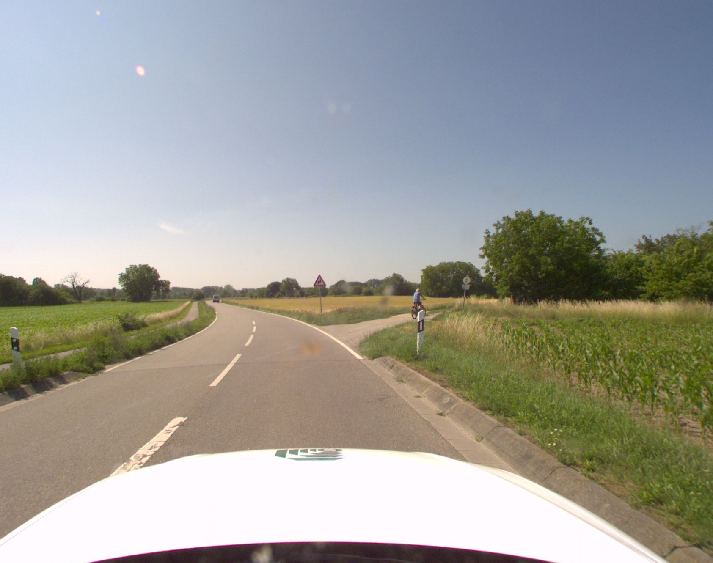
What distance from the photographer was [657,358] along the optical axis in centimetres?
950

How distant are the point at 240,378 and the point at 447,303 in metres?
35.5

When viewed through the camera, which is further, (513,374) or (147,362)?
(147,362)

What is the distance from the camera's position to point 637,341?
14.7 metres

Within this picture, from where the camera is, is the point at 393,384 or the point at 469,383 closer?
the point at 469,383

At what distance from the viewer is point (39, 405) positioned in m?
6.00

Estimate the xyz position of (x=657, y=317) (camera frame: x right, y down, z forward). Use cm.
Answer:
(1600, 198, 2458)

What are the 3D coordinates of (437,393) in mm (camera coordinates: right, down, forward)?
(1086, 1558, 5916)

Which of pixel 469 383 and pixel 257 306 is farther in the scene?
pixel 257 306

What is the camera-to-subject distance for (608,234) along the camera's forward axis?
50411mm

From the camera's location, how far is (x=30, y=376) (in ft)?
23.1

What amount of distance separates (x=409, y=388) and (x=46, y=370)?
725cm

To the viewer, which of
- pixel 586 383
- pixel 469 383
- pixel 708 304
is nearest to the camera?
pixel 469 383

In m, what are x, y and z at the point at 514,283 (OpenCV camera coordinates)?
(16.33, 0.29, 46.20)

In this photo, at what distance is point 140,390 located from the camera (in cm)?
672

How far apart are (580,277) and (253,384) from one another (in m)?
44.7

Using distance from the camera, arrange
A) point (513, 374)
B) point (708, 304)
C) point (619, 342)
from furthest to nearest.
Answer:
point (708, 304)
point (619, 342)
point (513, 374)

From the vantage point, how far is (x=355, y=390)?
6591 millimetres

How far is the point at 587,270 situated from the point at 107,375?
152 ft

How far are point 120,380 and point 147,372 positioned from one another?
96cm

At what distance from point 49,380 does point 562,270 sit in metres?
44.6

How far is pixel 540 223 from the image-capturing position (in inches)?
1812

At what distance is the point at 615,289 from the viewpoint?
143 ft
